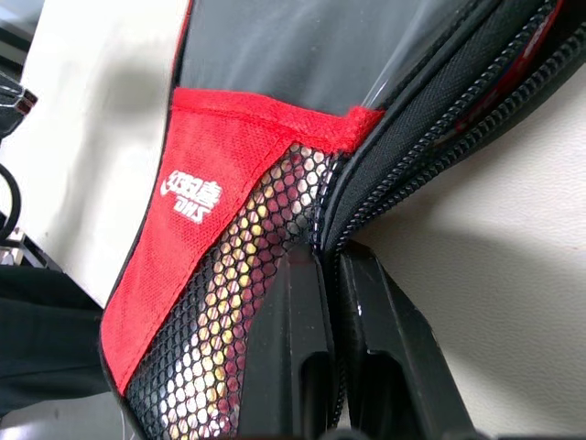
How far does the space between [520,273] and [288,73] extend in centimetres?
8.7

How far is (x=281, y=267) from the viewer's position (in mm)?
80

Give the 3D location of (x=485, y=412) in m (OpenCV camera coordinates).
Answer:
(0.049, 0.048, 0.089)

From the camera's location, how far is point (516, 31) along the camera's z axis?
0.218ft

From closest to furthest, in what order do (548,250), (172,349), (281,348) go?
(281,348) → (548,250) → (172,349)

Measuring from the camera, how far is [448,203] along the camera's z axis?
10.1cm

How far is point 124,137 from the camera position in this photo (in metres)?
0.258

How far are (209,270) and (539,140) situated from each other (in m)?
0.099

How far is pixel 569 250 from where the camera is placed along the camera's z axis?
0.083 m

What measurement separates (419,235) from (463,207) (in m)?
0.014

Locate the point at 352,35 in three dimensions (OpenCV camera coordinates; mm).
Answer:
(18, -53, 101)

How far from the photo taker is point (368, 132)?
8.1 cm

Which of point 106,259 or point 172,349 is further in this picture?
point 106,259

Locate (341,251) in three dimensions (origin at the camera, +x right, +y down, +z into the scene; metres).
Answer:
(0.012, 0.007, 0.081)

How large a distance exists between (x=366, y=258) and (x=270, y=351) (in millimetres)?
30

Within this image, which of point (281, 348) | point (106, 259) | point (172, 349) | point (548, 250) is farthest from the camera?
point (106, 259)

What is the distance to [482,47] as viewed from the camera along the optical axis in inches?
2.66

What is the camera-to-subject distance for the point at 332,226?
82mm

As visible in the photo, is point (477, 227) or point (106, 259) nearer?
point (477, 227)

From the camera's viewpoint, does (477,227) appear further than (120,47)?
No

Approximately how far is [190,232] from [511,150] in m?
0.100

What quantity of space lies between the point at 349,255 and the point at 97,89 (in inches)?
12.59

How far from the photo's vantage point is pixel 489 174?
9.6 cm
